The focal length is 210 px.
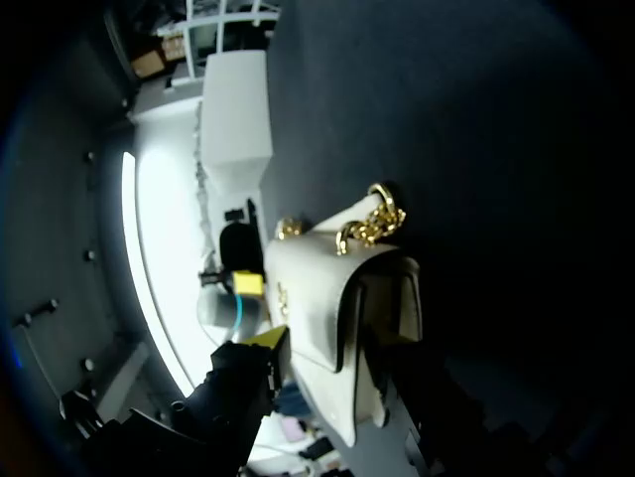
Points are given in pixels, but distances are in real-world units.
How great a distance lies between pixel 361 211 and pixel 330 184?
0.062m

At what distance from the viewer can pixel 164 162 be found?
196.5 cm

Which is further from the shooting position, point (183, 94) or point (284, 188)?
point (183, 94)

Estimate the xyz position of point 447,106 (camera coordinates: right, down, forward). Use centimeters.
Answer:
(5.1, -5.9, 6.4)

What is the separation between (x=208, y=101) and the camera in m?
0.310

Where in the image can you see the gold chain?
(372,224)

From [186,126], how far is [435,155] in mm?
3180

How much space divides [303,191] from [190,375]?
3418 mm

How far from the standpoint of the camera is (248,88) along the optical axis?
33.9 cm

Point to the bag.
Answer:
[327, 299]

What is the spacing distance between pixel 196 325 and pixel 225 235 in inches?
105.73

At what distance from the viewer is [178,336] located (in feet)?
7.140

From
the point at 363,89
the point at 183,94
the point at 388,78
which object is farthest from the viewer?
the point at 183,94

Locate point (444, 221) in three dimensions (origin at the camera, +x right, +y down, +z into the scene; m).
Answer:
(0.052, -0.012, 0.084)

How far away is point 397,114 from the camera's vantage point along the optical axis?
0.091m

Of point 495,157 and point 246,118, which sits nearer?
point 495,157

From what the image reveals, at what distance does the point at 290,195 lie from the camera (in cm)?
31.4

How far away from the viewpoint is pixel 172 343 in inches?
84.09

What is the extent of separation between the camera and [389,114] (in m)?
0.097
